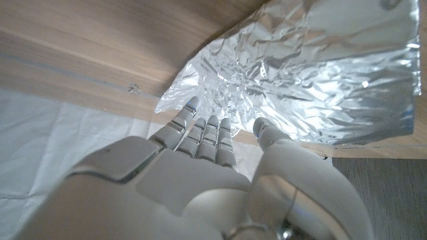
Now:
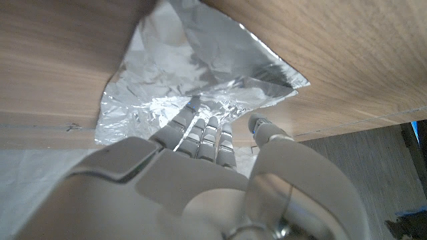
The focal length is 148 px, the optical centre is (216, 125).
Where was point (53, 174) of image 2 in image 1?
[104, 133]
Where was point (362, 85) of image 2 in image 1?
out of view
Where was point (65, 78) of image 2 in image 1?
[150, 22]
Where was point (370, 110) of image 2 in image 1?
out of view
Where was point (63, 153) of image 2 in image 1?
[113, 117]
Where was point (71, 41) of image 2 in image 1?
out of view
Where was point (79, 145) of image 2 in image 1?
[128, 111]
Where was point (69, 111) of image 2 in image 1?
[137, 68]
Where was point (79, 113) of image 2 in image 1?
[144, 72]
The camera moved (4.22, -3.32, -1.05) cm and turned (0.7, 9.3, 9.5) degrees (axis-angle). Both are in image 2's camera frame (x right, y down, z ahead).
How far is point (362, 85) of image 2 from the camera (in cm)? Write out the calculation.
Match in image 1: out of view, so can't triangulate
Depth by eye ≈ 20.2 cm
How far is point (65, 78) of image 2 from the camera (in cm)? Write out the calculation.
Match in image 1: (150, 22)
Lens distortion: small, but non-square pixels can throw off triangulation
Depth by eye ≈ 13.5 cm
